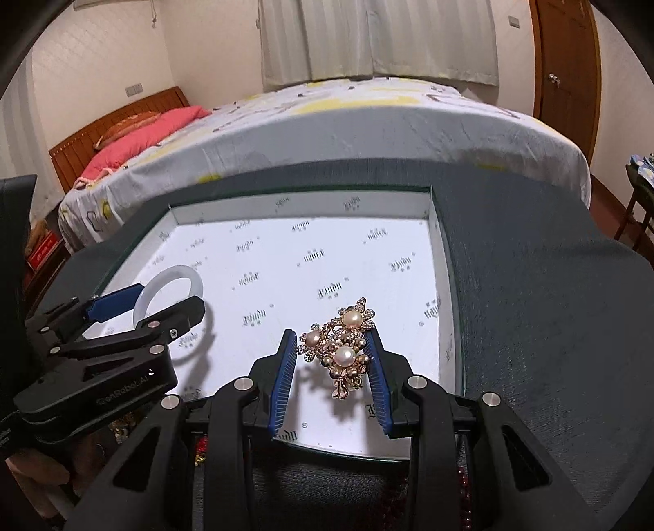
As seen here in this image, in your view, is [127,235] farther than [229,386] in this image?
Yes

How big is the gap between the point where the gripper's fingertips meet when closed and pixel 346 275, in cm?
7.2

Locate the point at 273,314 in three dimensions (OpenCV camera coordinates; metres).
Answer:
(-0.041, 0.029, 0.176)

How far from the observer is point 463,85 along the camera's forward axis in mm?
1171

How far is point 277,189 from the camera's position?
0.807ft

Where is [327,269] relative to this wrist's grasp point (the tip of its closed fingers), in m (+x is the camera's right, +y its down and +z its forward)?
(-0.004, -0.040, 0.070)

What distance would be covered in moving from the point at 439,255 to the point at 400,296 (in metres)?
0.043

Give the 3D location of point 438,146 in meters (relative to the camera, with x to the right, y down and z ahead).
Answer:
(0.184, -0.217, 0.359)

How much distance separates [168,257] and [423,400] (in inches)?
11.62

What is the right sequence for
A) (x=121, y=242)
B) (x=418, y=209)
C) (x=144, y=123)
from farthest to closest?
(x=144, y=123), (x=121, y=242), (x=418, y=209)

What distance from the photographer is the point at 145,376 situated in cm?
7.5

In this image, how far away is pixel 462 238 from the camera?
20.6cm

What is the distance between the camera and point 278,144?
42.0cm

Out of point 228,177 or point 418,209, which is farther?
point 228,177

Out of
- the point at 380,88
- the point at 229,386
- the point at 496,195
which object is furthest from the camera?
the point at 380,88

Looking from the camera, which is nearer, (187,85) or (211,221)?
(211,221)

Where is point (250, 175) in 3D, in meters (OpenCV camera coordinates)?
(-0.147, -0.183, 0.422)

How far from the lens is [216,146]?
17.65 inches

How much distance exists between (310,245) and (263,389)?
0.525ft

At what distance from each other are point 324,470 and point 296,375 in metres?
0.060

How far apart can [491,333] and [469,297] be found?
33mm

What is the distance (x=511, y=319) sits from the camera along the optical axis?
0.140 metres

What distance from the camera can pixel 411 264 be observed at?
189mm

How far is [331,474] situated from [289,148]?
47.1 centimetres

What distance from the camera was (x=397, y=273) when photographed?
18.5cm

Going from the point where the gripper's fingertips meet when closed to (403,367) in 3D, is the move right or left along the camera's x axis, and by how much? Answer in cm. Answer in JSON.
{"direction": "right", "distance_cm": 2.6}

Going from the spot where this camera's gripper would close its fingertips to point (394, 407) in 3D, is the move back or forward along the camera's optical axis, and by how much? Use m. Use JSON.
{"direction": "back", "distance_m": 0.061}
